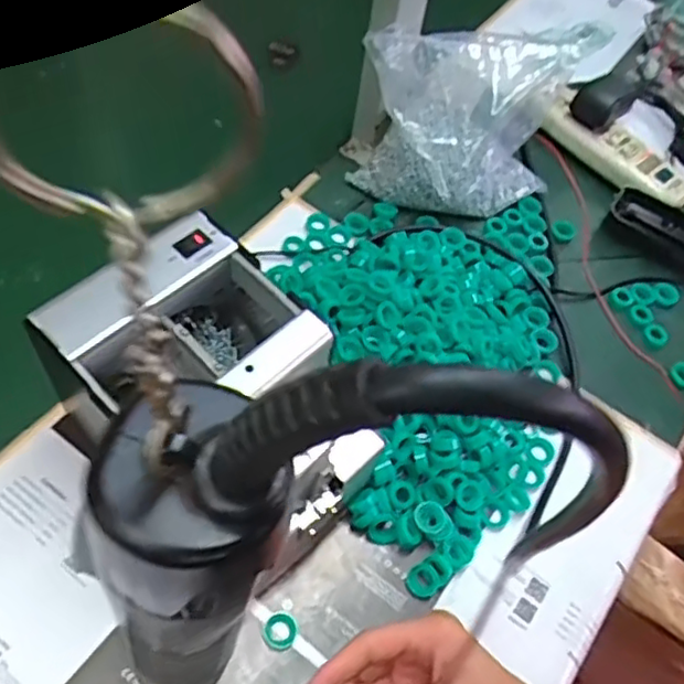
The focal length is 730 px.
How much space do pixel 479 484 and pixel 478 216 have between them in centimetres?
25.5

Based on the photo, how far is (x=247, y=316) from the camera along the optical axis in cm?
47.2

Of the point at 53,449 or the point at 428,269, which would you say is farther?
the point at 428,269

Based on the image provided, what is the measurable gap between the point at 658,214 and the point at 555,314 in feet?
0.486

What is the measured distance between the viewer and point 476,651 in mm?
429

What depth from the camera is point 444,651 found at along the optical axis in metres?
0.422

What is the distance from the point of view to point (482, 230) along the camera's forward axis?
66.6 centimetres

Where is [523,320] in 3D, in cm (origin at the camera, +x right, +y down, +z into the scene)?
(15.2, -1.8, 60.8)

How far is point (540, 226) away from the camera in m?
0.667

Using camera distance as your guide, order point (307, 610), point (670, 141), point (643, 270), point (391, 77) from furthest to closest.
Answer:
1. point (670, 141)
2. point (643, 270)
3. point (391, 77)
4. point (307, 610)

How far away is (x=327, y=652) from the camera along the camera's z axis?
47.2 centimetres

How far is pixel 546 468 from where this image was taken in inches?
21.62

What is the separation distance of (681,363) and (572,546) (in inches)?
7.57

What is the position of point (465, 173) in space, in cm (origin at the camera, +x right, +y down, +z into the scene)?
(10.7, -14.7, 63.3)

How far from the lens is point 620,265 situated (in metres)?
0.683

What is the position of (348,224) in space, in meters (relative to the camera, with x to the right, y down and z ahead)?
(0.005, -0.105, 0.650)

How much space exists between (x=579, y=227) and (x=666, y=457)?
0.692 feet

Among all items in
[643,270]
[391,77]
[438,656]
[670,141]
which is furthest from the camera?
[670,141]

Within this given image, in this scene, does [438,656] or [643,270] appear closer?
[438,656]

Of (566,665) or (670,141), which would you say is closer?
(566,665)

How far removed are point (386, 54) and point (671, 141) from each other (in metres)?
0.345

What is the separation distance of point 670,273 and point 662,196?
69mm

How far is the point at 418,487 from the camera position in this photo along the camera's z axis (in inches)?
20.99
